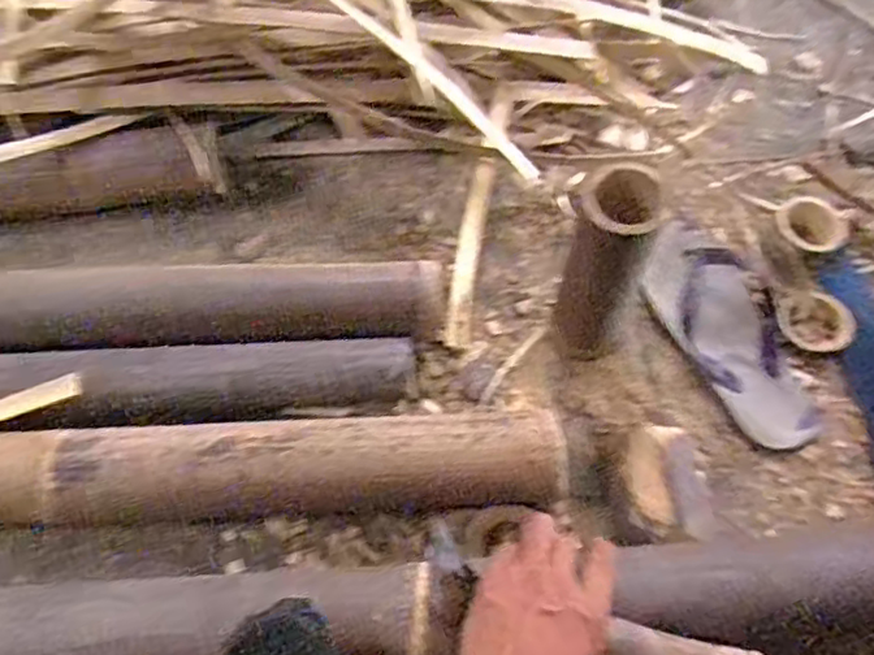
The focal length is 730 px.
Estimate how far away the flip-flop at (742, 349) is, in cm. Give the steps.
Edge pixels: (657, 234), (812, 441)
True span ~ 25.7 cm
Span in pixels = sqrt((812 - 657)**2 + (441 - 234)**2) = 259 px
Depth = focal length * true span / span in pixels = 730 * 25.7 / 259 = 72.4 cm
